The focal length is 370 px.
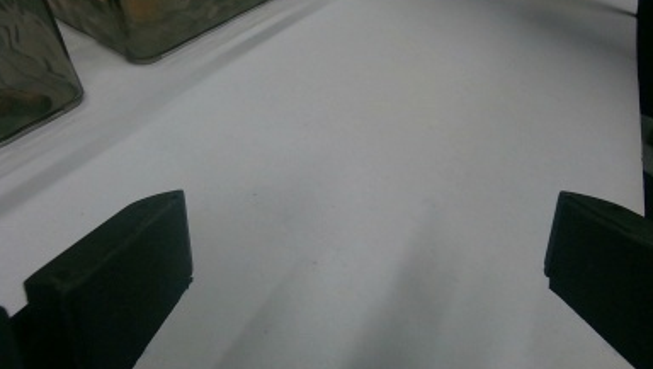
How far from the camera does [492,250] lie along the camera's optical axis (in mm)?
159

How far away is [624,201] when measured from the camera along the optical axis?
0.19 m

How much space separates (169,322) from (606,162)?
239 mm

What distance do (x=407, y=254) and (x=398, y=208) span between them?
0.02 m

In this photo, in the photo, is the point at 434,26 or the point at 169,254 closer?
the point at 169,254

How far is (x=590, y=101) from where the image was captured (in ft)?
0.82

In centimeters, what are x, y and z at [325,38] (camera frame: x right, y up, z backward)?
(-0.1, 9.9, -24.7)

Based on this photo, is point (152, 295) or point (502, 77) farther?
point (502, 77)

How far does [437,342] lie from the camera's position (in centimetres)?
13.0

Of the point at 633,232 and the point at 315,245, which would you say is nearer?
the point at 633,232

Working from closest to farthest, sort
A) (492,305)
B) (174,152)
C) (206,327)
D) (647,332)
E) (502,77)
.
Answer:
(647,332)
(206,327)
(492,305)
(174,152)
(502,77)

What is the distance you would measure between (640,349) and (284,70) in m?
0.20

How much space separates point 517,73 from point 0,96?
11.46 inches

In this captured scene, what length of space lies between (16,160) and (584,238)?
0.640ft

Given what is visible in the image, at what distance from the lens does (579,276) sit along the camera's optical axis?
74mm

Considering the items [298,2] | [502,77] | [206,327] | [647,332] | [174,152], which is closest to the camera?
[647,332]

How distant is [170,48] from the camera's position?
0.674ft

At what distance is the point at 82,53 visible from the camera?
0.649 feet

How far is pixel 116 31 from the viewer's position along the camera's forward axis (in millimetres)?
187

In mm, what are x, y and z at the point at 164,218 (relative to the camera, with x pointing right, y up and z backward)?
(-33, -7, -76)

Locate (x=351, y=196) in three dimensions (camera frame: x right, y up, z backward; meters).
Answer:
(0.011, -0.005, -0.165)

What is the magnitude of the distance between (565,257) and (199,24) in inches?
8.52

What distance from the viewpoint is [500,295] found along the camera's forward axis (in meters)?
0.15
